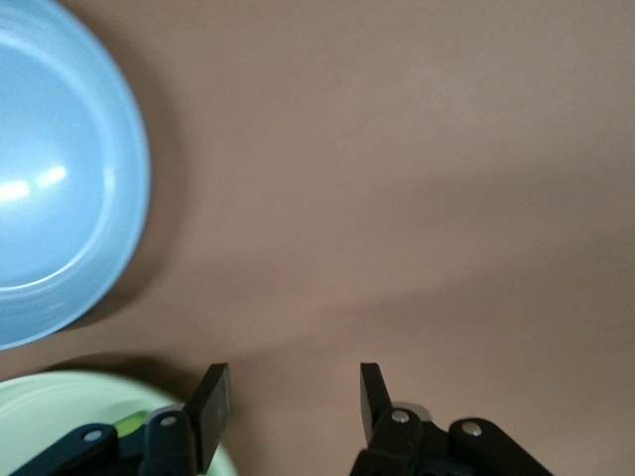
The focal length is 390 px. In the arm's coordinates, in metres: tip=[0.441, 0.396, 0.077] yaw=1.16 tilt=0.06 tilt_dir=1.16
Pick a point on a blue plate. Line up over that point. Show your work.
Blue plate: at (73, 146)
Going straight down, the gripper lands at: (294, 317)
Error right in the image ≈ -0.126 m
Error up in the image ≈ 0.108 m
Image right, in the arm's axes = (cos(yaw), sin(yaw)) = (cos(1.16), sin(1.16)) = (0.399, 0.917)
Image up, in the arm's axes = (-sin(yaw), cos(yaw)) = (-0.917, 0.399)
Move = error right × image right + error up × image up = -0.126 × (0.399, 0.917) + 0.108 × (-0.917, 0.399) = (-0.149, -0.072) m
New position = tip + move = (0.441, 0.396) + (-0.149, -0.072) = (0.292, 0.324) m
Distance to move = √((-0.149)² + (-0.072)²) = 0.165 m
Lined up already (within 0.02 m)? 0.165 ≥ 0.02, so no
